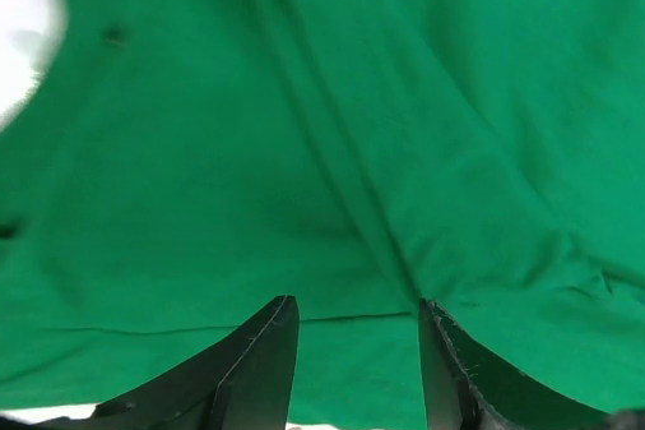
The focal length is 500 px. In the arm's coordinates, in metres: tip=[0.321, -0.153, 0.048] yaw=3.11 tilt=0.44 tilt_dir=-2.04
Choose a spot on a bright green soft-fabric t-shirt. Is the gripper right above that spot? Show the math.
Bright green soft-fabric t-shirt: at (510, 118)
Where the gripper would land: (343, 255)
Offset right in the picture ≈ 0.058 m
Offset up in the picture ≈ 0.047 m
Picture right, in the arm's axes = (cos(yaw), sin(yaw)) = (cos(3.11), sin(3.11)) = (-1.000, 0.032)
Picture up, in the arm's axes = (-sin(yaw), cos(yaw)) = (-0.032, -1.000)
Move = offset right × picture right + offset up × picture up = 0.058 × (-1.000, 0.032) + 0.047 × (-0.032, -1.000) = (-0.060, -0.045) m
Target = tip + move = (0.321, -0.153) + (-0.060, -0.045) = (0.261, -0.198) m
Length of the move = √((-0.060)² + (-0.045)²) = 0.075 m
Lined up (within 0.02 m)? 0.075 ≥ 0.02, so no
